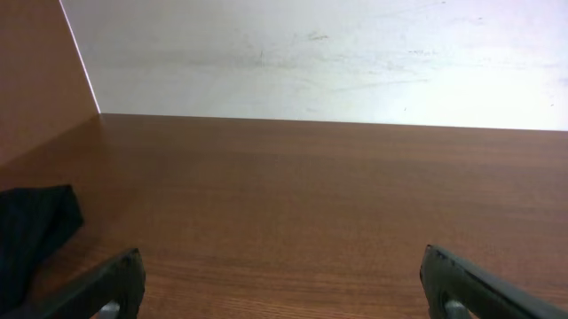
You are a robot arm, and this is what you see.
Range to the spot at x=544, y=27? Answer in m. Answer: 0.482 metres
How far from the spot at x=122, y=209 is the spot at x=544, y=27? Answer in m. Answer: 0.722 metres
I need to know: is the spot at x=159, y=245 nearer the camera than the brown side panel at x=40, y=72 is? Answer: Yes
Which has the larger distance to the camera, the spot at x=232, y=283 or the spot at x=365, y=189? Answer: The spot at x=365, y=189
